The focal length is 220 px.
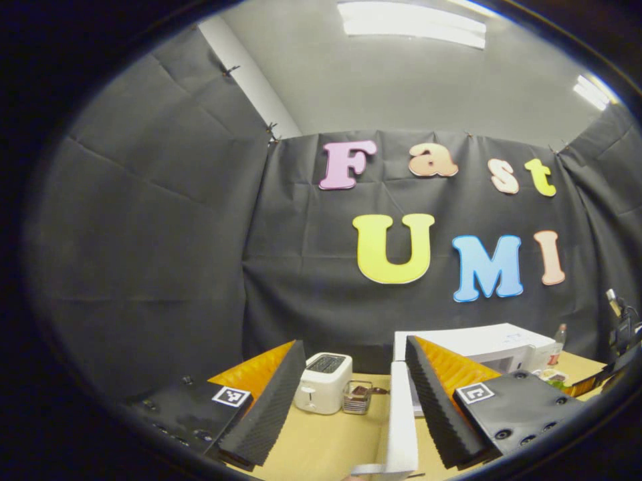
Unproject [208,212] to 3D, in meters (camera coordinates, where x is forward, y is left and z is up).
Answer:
(0.749, 0.444, 0.125)

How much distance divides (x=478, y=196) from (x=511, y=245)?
1.044 ft

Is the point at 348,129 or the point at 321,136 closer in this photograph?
the point at 321,136

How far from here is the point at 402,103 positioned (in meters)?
1.702

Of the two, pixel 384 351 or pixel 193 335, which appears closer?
pixel 193 335

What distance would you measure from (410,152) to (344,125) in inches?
65.90

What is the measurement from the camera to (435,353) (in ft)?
0.332

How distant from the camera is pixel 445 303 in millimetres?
708

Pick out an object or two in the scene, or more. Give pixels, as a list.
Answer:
- door (399, 414)

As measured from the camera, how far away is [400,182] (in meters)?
0.933

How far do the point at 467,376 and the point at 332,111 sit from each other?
105.92 inches

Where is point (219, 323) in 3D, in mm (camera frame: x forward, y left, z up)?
(713, 411, -357)

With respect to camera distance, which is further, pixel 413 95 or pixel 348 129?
pixel 348 129

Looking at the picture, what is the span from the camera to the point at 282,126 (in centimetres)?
206.1

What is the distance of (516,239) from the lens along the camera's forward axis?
680 mm

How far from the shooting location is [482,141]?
35.09 inches

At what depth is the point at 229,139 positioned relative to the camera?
833 millimetres

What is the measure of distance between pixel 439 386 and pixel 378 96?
8.181ft
